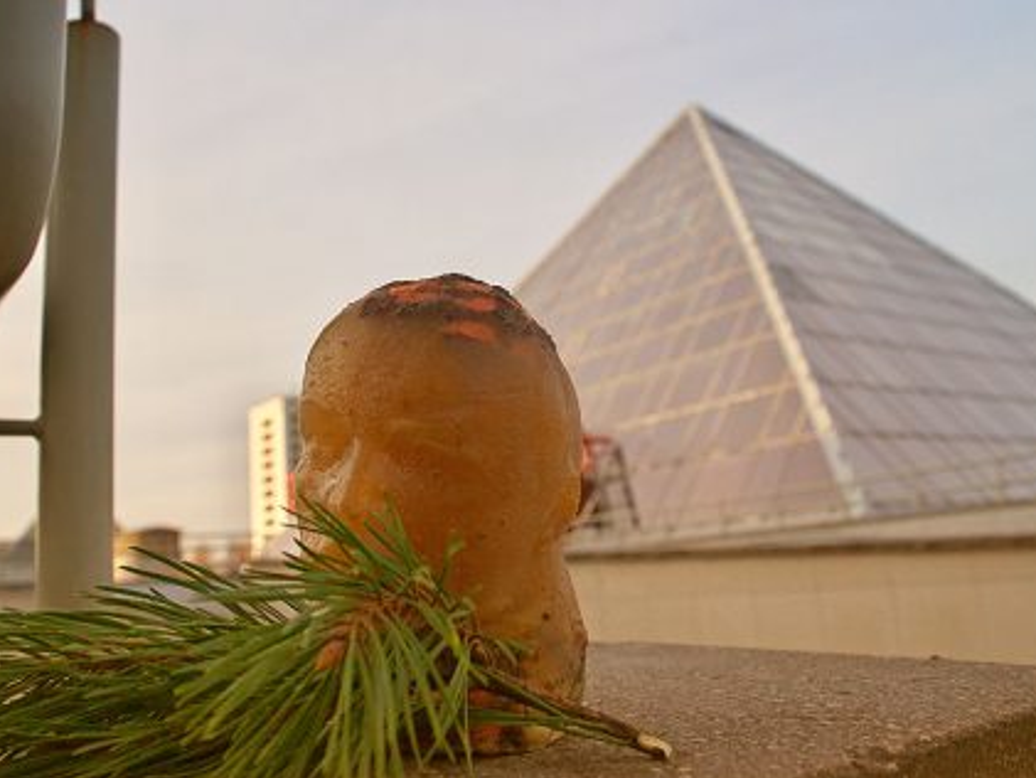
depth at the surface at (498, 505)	755mm.
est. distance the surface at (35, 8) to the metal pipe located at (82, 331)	363mm.
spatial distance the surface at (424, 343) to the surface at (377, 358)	34mm.
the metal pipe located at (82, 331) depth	1329mm.
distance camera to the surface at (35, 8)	1133mm.
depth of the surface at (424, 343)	760mm.
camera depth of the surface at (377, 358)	766mm.
